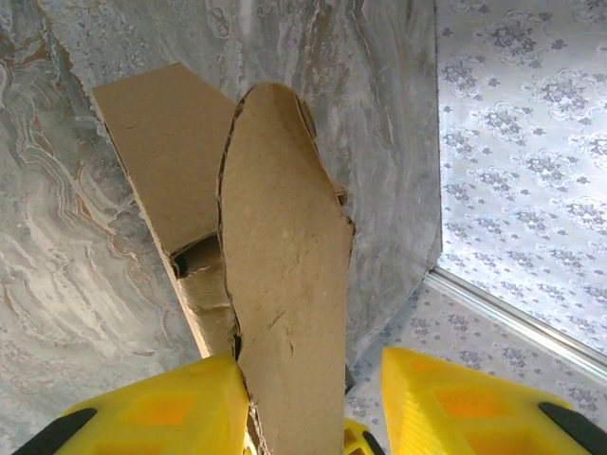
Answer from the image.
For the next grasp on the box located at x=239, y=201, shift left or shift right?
Left
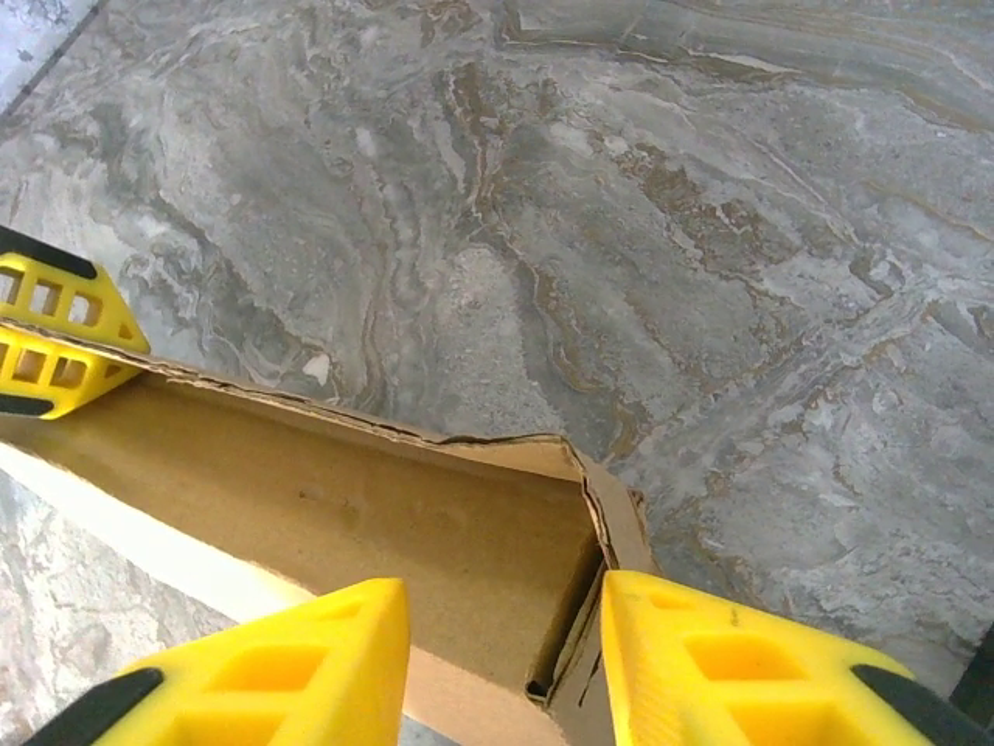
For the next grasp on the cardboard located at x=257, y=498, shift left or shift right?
Left
